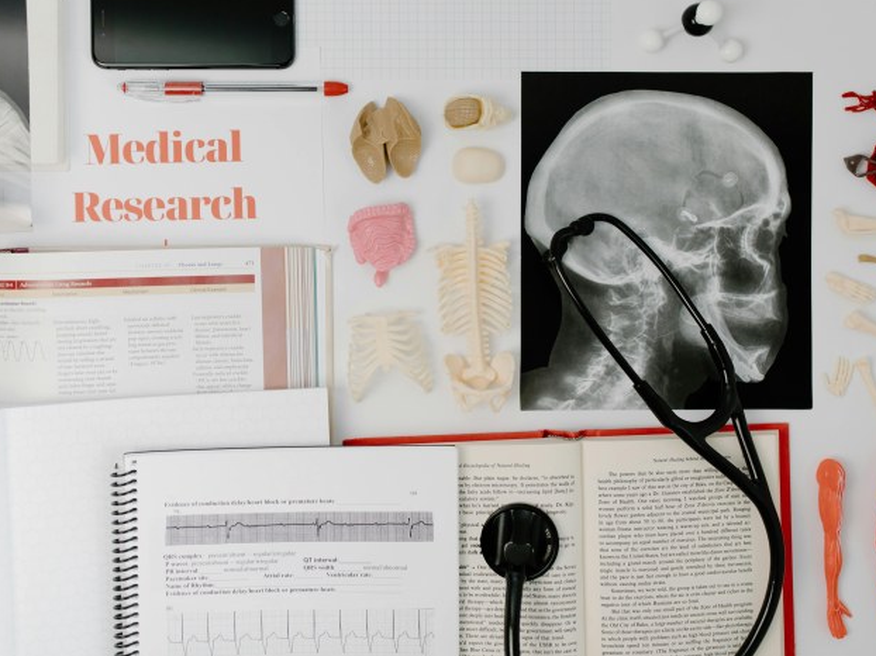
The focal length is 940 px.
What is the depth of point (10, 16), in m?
0.628
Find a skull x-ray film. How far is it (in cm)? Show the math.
Pixel: (692, 220)
Edges: (669, 403), (675, 73)
Span in pixels = √((675 − 669)² + (403 − 73)²) = 330 px
Actual span ≈ 22.4 cm
Distance = focal length × actual span ÷ span in pixels = 940 × 22.4 ÷ 330 = 63.8 cm
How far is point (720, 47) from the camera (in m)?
0.641
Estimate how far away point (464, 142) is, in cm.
63.8
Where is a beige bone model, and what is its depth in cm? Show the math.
Pixel: (476, 313)
Edges: (471, 200), (482, 403)
Span in pixels = √((482 − 471)² + (403 − 200)²) = 203 px
Actual span ≈ 13.6 cm
Distance = focal length × actual span ÷ span in pixels = 940 × 13.6 ÷ 203 = 63.0 cm
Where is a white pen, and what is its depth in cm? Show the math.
Pixel: (221, 86)
Edges: (123, 89), (345, 86)
Span in pixels = √((345 − 123)² + (89 − 86)²) = 222 px
Actual span ≈ 14.7 cm
Distance = focal length × actual span ÷ span in pixels = 940 × 14.7 ÷ 222 = 62.2 cm
